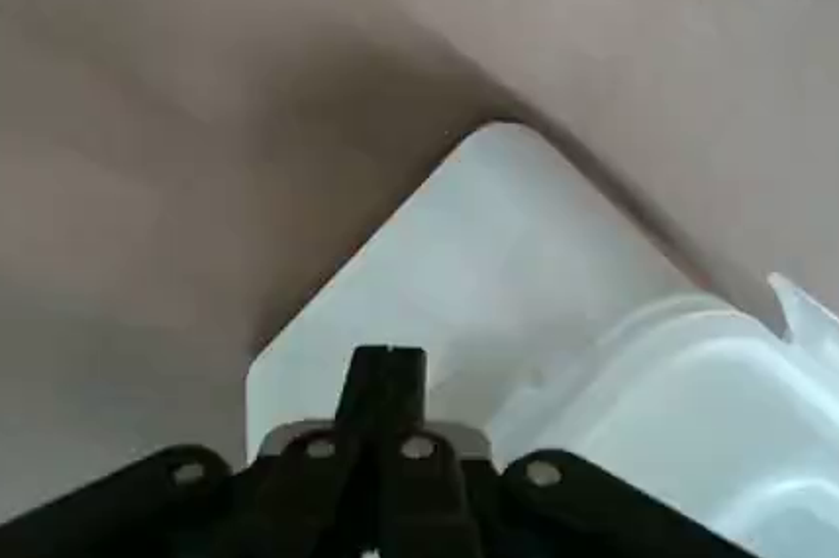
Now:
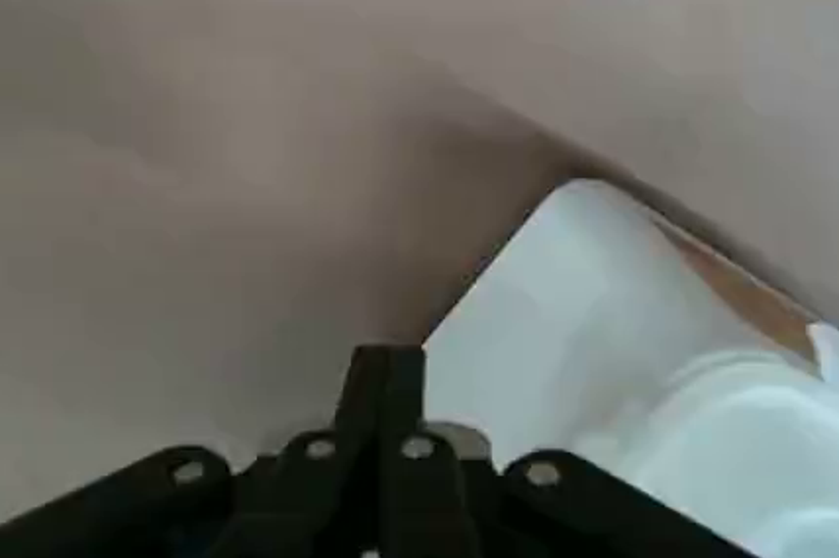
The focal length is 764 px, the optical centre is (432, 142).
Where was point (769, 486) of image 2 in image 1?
[737, 450]
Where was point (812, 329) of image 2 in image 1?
[773, 282]
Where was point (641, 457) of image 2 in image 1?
[593, 418]
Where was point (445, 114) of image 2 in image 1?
[357, 33]
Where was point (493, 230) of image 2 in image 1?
[399, 175]
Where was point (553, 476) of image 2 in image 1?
on the gripper
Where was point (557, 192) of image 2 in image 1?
[475, 135]
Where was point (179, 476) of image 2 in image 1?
on the gripper
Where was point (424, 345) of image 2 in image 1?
[312, 305]
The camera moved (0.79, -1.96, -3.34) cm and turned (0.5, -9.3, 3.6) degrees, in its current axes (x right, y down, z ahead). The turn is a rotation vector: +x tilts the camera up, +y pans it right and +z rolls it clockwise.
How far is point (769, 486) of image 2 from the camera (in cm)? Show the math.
Match in image 1: (737, 450)
Lens distortion: small
Without the rotation = (737, 450) rotated by (-0.5, 9.3, -3.6) degrees = (915, 459)
Parallax in x = 915 - 769 = 146 px
Pixels from centre = 915 - 432 = 483 px
Depth = (focal length · move right - pixels from centre · move ahead) / parallax = (764 · 0.79 - 483 · (-3.34)) / 146 = (603.56 - (-1613.22)) / 146 = 2216.78 / 146 = 15.2 cm
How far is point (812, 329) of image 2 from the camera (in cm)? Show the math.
Match in image 1: (773, 282)
Lens distortion: small
Without the rotation = (773, 282) rotated by (-0.5, 9.3, -3.6) degrees = (945, 275)
Parallax in x = 945 - 812 = 133 px
Pixels from centre = 945 - 432 = 513 px
Depth = (focal length · move right - pixels from centre · move ahead) / parallax = (764 · 0.79 - 513 · (-3.34)) / 133 = (603.56 - (-1713.42)) / 133 = 2316.98 / 133 = 17.4 cm
